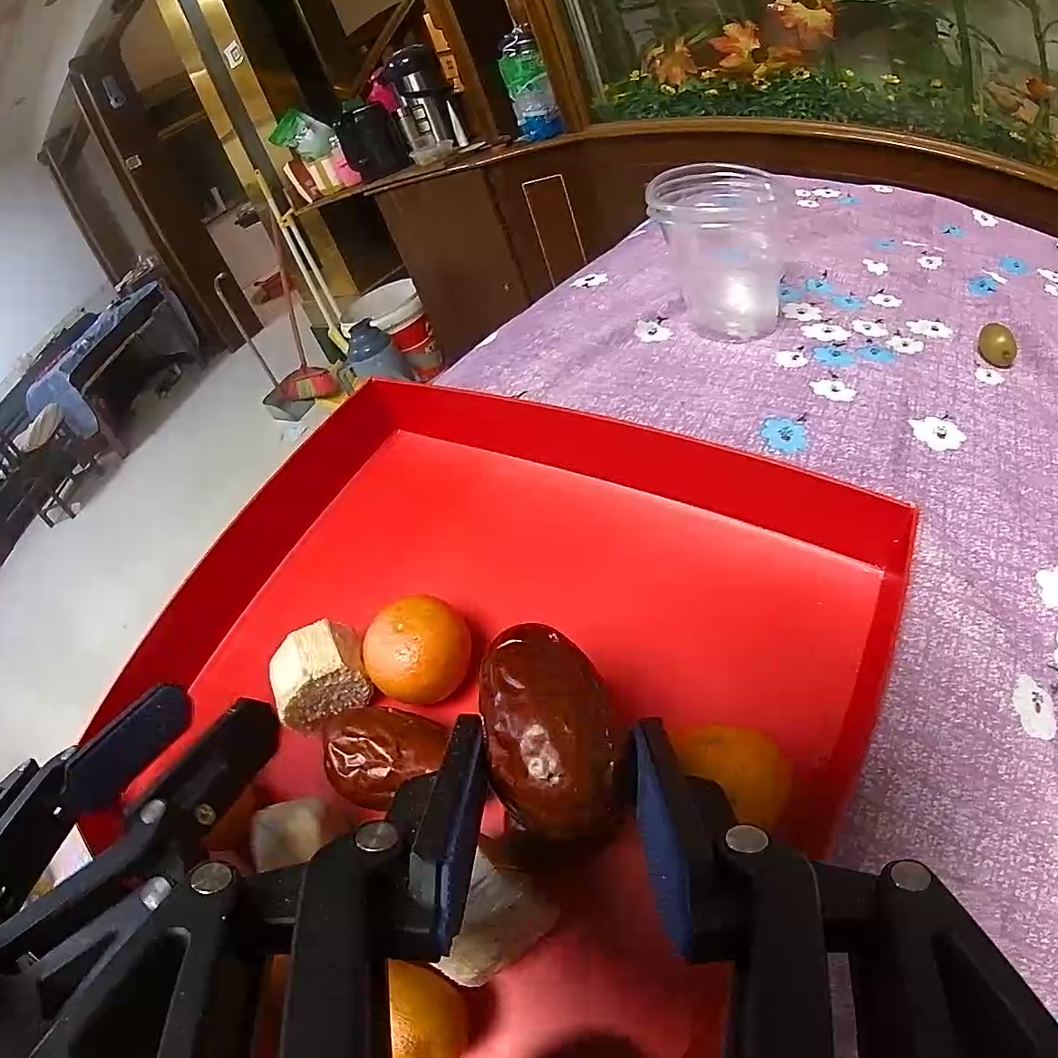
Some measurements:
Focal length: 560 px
> will need to grip the large dark red date, how wide is it
A. 2 in B. 1 in
B
> How far off is the tray from whoever took this picture?
A. 2 in B. 16 in C. 7 in D. 3 in
C
> Which object, the small green fruit or the large dark red date, has more distance to the camera?
A. the small green fruit B. the large dark red date
A
